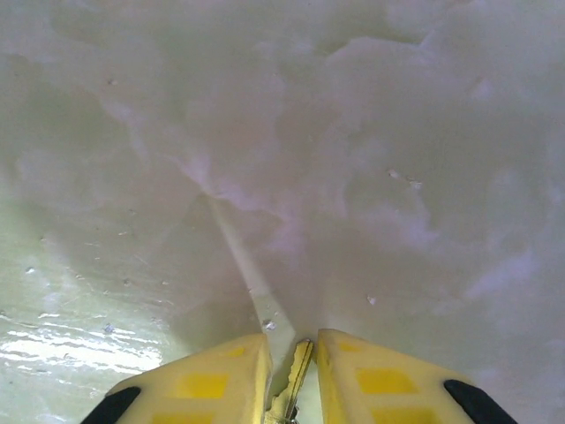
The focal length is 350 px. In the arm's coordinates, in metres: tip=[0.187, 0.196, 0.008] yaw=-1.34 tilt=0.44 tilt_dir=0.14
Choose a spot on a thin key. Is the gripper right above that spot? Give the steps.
Thin key: pixel (296, 375)
Going straight down, the gripper lands at: (291, 345)
Gap right in the picture ~ 0.001 m
Gap up in the picture ~ -0.008 m
Picture right, in the arm's axes = (cos(yaw), sin(yaw)) = (cos(-1.34), sin(-1.34)) = (0.229, -0.973)
Picture up, in the arm's axes = (-sin(yaw), cos(yaw)) = (0.973, 0.229)
Move = gap right * picture right + gap up * picture up = 0.001 * (0.229, -0.973) + (-0.008) * (0.973, 0.229) = (-0.008, -0.003) m
Goal = tip + move = (0.187, 0.196) + (-0.008, -0.003) = (0.179, 0.193) m
Length of the move = sqrt((-0.008)**2 + (-0.003)**2) = 0.009 m
Lined up (within 0.02 m)? 0.009 < 0.02, so yes
